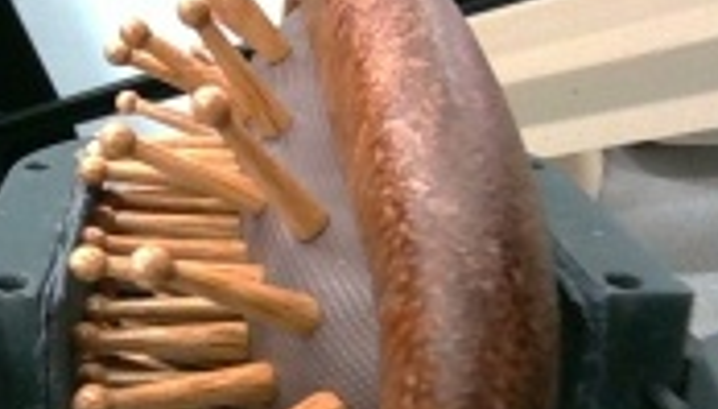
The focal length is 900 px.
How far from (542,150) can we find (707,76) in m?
0.256

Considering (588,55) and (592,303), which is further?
(588,55)

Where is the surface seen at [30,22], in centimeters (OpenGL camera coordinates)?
(-61.5, 34.2, -159.8)

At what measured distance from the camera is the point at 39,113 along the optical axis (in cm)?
133.1

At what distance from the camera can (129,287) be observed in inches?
3.48

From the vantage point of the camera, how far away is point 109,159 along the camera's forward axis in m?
0.102

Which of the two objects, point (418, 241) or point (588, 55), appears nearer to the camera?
point (418, 241)

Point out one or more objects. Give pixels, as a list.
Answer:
- hairbrush [394,324]

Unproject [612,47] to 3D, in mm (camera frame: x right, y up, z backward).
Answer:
(349, 223, -1335)

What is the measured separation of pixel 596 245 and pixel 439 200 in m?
0.024

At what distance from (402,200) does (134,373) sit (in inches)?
1.29

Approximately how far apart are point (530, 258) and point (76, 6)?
1601 mm

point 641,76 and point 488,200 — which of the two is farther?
point 641,76

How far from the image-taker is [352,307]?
0.084 metres

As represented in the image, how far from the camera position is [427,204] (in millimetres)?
72

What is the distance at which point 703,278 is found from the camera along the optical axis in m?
1.593

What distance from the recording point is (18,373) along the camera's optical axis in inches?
3.00

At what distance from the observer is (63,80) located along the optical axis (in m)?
1.631
